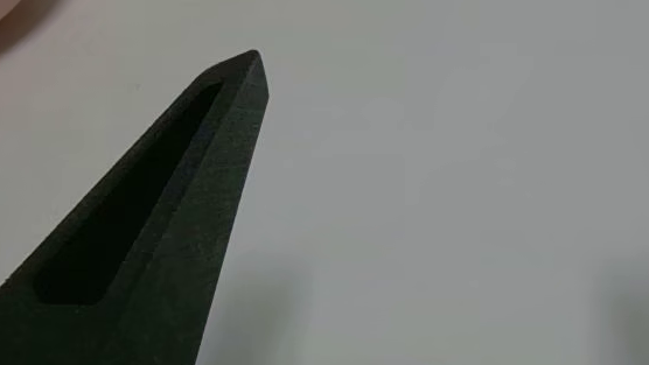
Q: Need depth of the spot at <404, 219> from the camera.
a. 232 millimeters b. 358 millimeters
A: a
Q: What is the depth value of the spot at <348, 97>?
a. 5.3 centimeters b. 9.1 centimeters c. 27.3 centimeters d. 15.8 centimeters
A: c
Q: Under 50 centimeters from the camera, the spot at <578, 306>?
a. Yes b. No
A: a
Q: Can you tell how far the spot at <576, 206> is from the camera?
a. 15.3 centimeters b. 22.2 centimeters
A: b
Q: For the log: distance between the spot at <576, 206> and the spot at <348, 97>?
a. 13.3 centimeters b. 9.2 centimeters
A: b
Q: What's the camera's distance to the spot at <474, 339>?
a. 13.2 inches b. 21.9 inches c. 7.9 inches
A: c
